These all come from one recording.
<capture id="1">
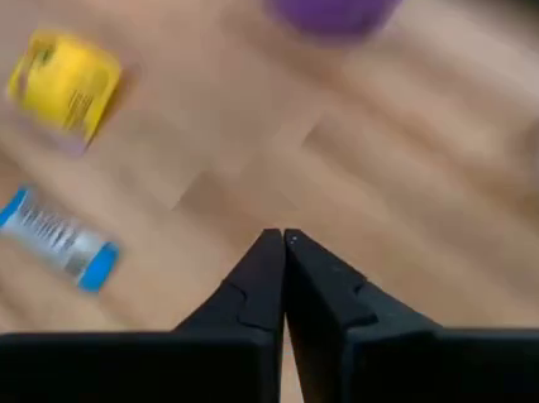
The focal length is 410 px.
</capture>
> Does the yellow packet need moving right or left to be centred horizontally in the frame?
right
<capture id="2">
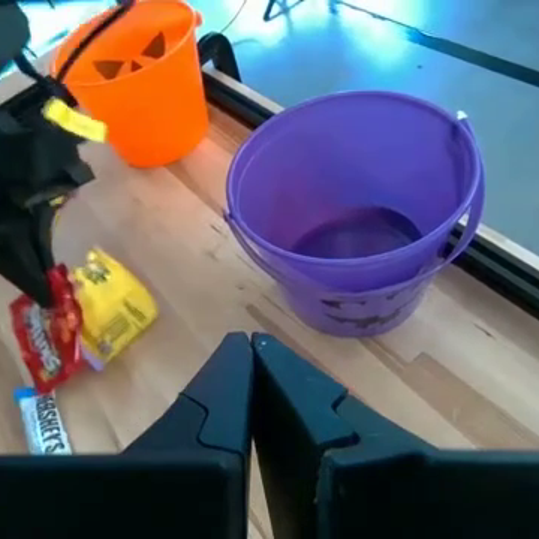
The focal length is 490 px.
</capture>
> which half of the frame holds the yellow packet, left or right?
left
